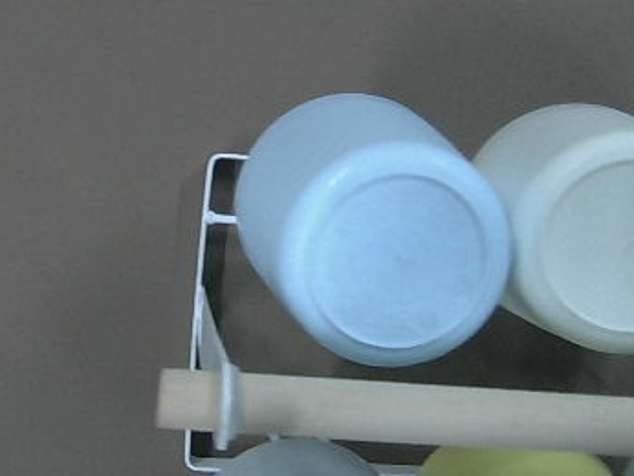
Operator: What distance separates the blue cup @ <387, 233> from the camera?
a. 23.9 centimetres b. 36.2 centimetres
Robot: a
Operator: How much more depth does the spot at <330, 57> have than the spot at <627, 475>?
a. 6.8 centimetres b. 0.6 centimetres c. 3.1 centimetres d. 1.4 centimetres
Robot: a
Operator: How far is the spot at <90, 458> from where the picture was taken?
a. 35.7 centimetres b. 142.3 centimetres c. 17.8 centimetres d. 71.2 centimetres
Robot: a
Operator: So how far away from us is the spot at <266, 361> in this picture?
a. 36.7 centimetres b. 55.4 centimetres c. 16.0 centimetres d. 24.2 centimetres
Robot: a
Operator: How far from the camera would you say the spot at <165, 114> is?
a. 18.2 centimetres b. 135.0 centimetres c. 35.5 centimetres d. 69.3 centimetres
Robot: c
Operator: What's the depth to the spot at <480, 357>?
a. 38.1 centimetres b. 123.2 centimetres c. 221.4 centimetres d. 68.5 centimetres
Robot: a
